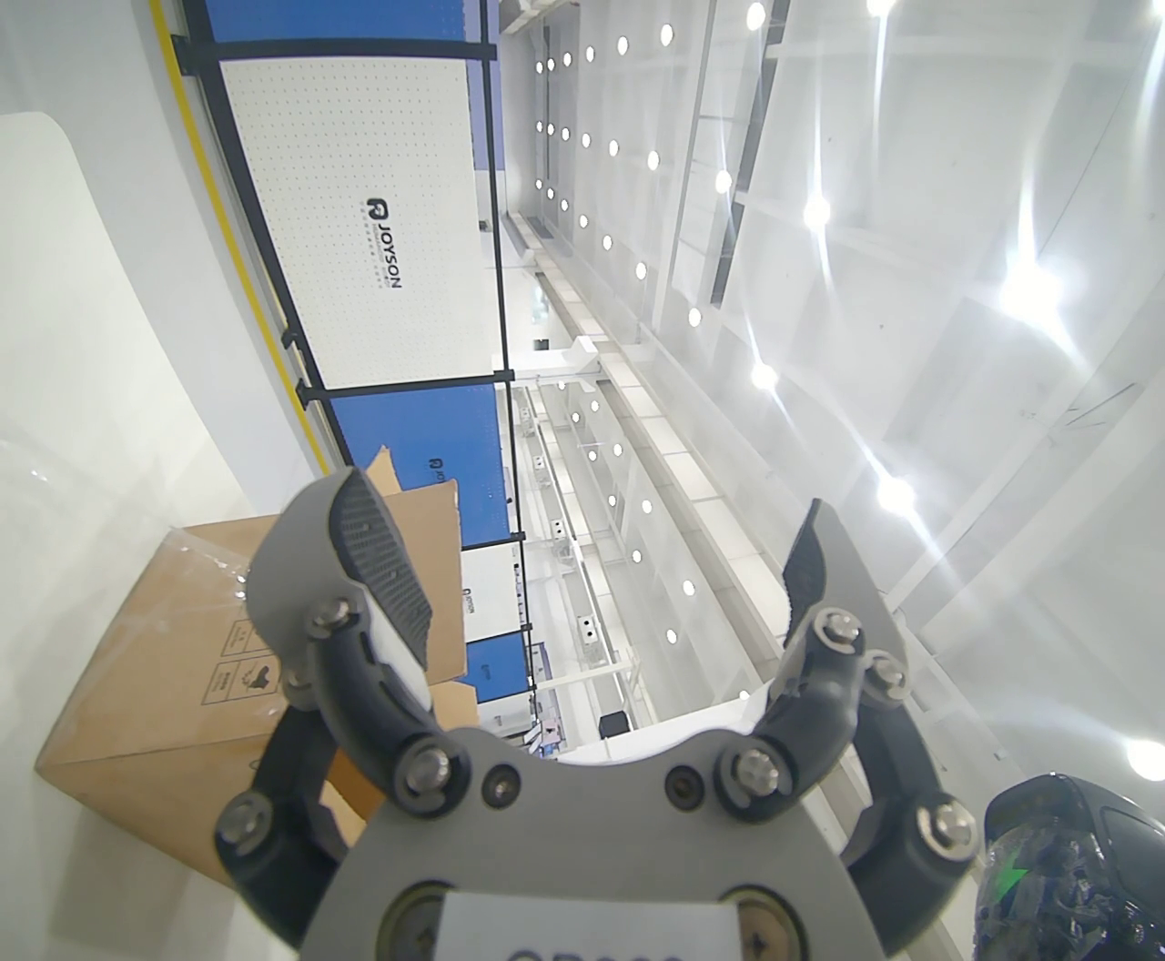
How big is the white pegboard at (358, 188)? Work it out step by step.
Physical size ≈ 143.0 cm
Endpoints: (342, 57), (382, 382)
Apparent size = √((382 − 342)² + (382 − 57)²) = 327 px
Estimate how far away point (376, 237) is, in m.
2.02
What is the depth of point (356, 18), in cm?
149.0
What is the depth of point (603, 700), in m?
5.48
